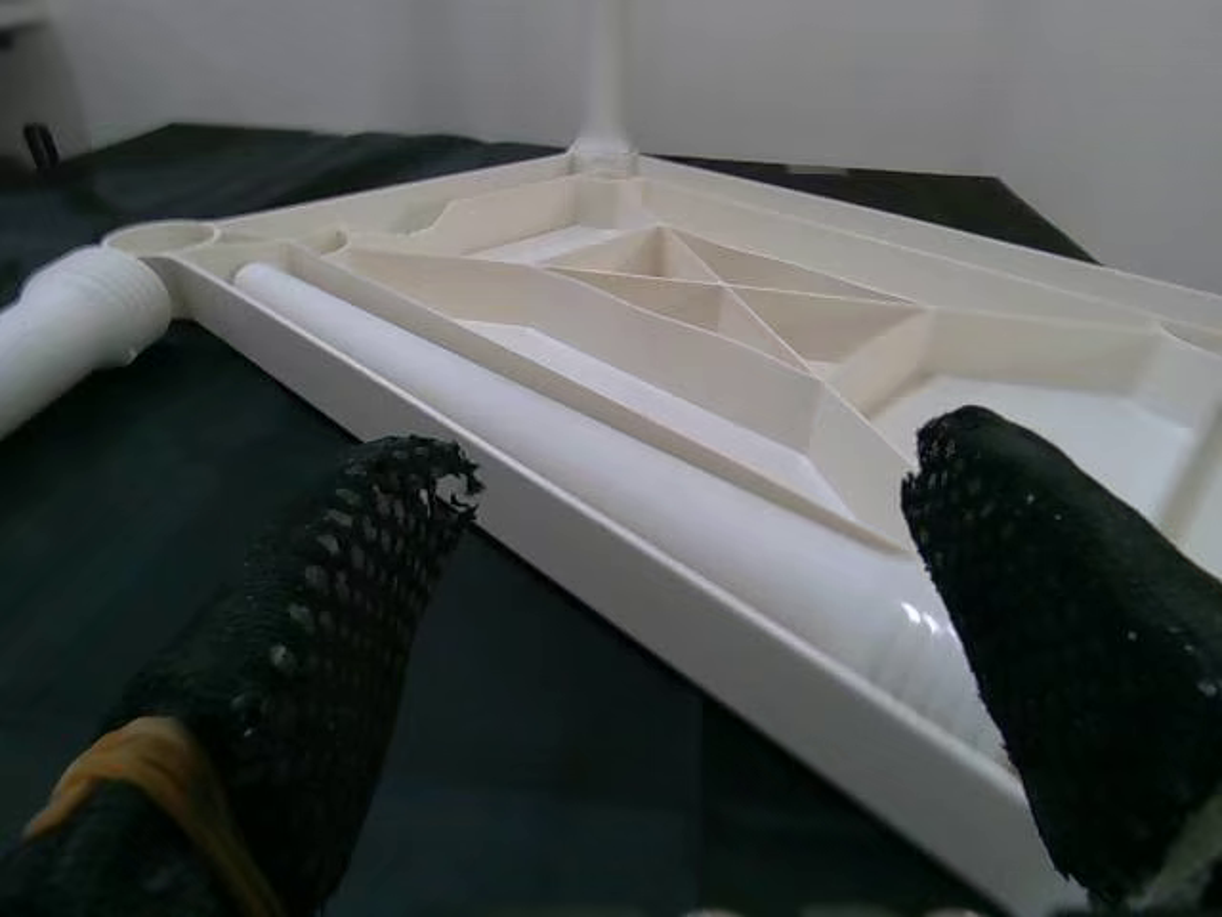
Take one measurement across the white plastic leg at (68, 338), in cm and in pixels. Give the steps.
Physical size: about 4.1 cm
Opposite edges: (32, 276), (89, 372)
Apparent size = sqrt((89 - 32)^2 + (372 - 276)^2) = 112 px
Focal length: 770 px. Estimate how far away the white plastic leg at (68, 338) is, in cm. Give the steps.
Depth = focal length * physical size / apparent size = 770 * 4.1 / 112 = 28.2 cm
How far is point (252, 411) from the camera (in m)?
0.30
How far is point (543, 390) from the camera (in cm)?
23.8
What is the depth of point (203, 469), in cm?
26.4
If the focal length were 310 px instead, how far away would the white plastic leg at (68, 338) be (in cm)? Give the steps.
Depth = focal length * physical size / apparent size = 310 * 4.1 / 112 = 11.3 cm
